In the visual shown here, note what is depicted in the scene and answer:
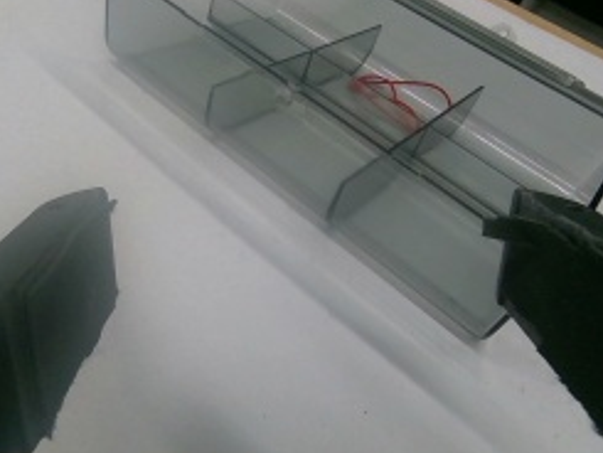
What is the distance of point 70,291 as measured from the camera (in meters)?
0.077

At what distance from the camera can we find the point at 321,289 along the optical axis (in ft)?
0.568

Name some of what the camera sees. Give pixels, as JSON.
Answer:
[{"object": "clear grey plastic compartment box", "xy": [335, 141]}]

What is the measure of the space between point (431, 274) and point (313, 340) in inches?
1.62

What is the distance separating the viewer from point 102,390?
0.426 ft

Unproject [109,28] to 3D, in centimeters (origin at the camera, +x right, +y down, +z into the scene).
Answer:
(-7.8, -8.0, 20.8)

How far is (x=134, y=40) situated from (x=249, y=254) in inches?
3.87

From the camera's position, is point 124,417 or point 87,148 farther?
point 87,148

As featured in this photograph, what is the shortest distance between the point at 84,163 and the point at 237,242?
0.195 feet

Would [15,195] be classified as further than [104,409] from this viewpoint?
Yes

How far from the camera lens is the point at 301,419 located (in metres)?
0.141

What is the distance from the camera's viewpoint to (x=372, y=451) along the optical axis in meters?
0.142

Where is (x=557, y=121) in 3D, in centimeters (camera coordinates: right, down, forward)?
(11.3, -4.7, 24.3)

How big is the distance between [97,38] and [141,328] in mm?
150

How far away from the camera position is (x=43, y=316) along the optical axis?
0.226ft

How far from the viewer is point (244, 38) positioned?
0.247 metres

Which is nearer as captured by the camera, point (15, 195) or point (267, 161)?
point (15, 195)

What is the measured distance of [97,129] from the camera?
191 mm
